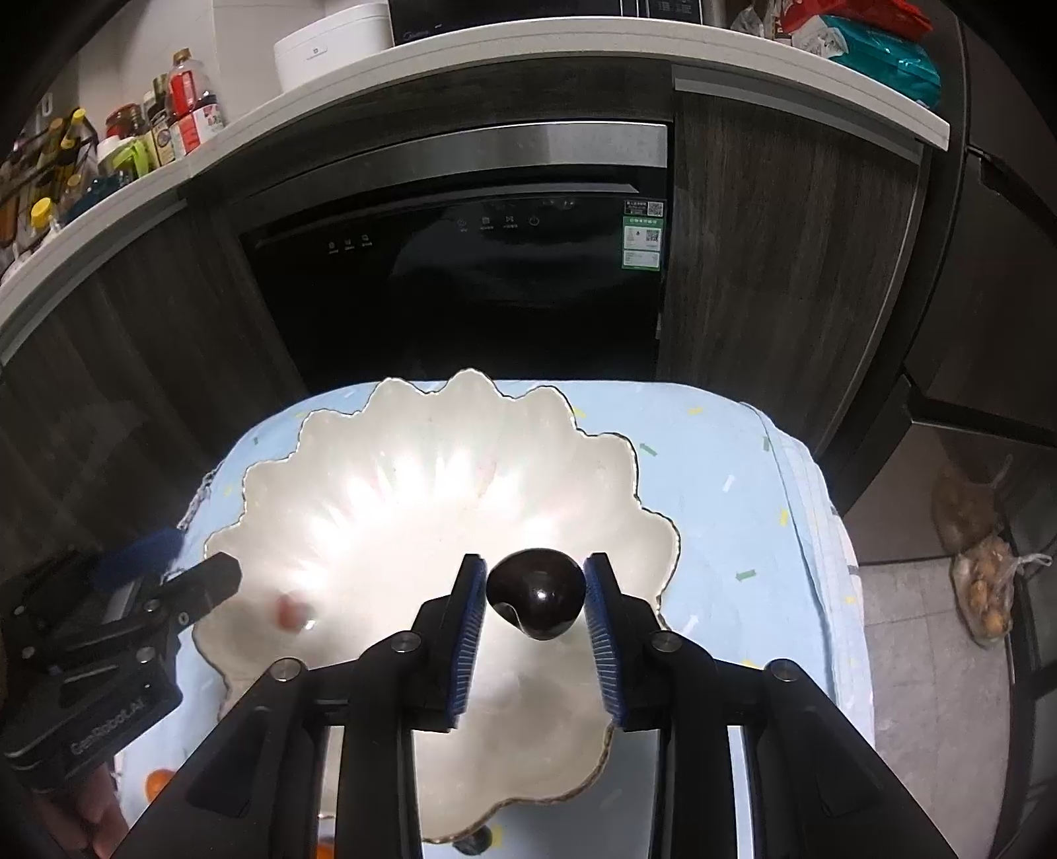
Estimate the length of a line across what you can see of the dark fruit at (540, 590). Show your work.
True span ≈ 2.6 cm
Edges: (499, 562), (577, 616)
Span in the image = √((577 − 499)² + (616 − 562)²) = 95 px
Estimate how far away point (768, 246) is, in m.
0.354
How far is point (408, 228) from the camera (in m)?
0.408
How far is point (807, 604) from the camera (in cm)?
20.2
